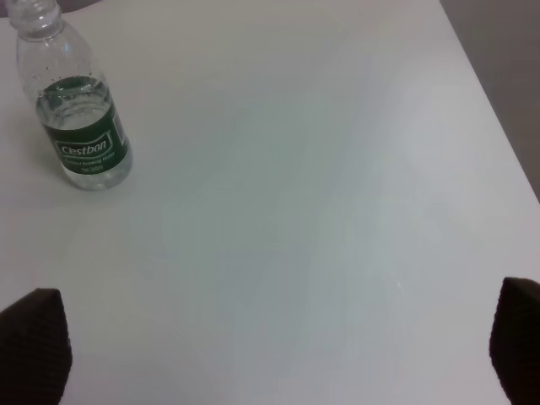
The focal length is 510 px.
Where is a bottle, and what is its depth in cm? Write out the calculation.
Location: (64, 83)
Edges: (33, 105), (101, 73)
Apparent span = sqrt((101 - 33)^2 + (105 - 73)^2) = 75 px
Real span ≈ 5.5 cm
Depth = focal length * real span / apparent span = 510 * 5.5 / 75 = 37.4 cm
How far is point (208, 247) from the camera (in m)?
0.408
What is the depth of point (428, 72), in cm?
54.9
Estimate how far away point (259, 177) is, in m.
0.455
